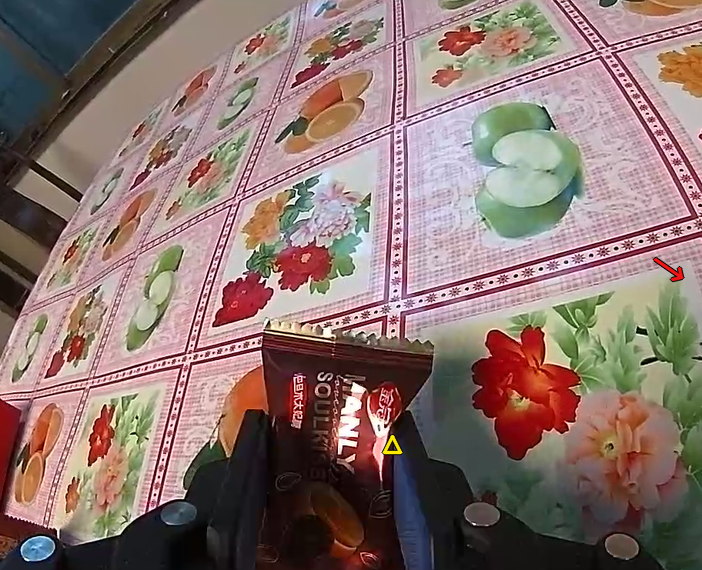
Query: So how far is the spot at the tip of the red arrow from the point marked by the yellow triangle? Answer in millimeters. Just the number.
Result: 105
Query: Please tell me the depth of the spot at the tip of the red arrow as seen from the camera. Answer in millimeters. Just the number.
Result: 124
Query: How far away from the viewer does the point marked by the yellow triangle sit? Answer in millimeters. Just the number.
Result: 104
